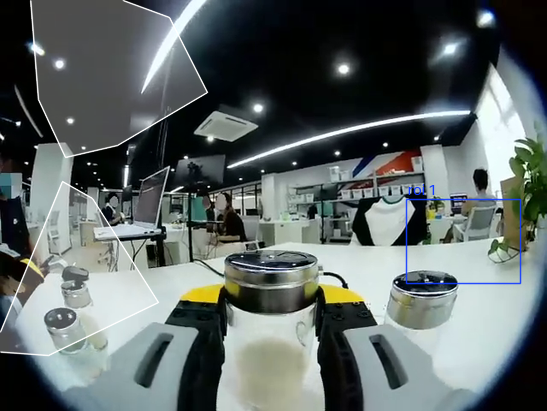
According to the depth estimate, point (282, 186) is 5.6 m from the camera.
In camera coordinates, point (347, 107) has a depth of 2.9 m.
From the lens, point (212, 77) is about 2.0 m away.
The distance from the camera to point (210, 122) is 2.8 m.
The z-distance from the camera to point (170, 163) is 5.1 m.
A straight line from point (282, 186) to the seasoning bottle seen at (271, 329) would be 5.6 m long.
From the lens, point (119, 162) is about 4.1 m away.
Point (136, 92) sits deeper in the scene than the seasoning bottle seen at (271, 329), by 1.8 m.
